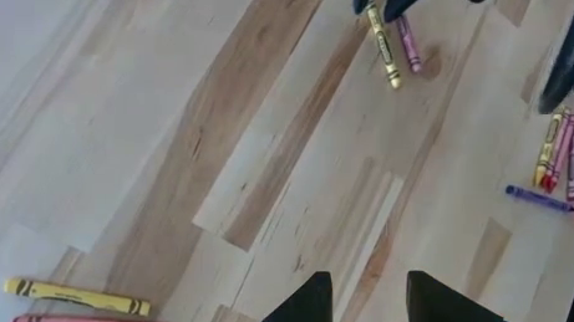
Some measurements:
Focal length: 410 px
- From the camera's view, which side of the pink crayon at [404, 27] faces away from the yellow crayon at [32, 289], right or left, so a sideways reach there won't hit the yellow crayon at [32, 289]?
(A) left
(B) right
- B
- If the camera image is displayed rotated a half-turn, which side, left or right, would the pink crayon at [404, 27] be on relative to the yellow crayon at [32, 289]?
(A) left
(B) right
- A
- If you rotated this photo by 180 degrees, would the yellow crayon at [32, 289] be the higher of the two, compared with the pink crayon at [404, 27]?
(A) yes
(B) no
- A
- With +z pointing forward from the camera, does the yellow crayon at [32, 289] have the lesser z coordinate compared with the pink crayon at [404, 27]?
(A) yes
(B) no
- A
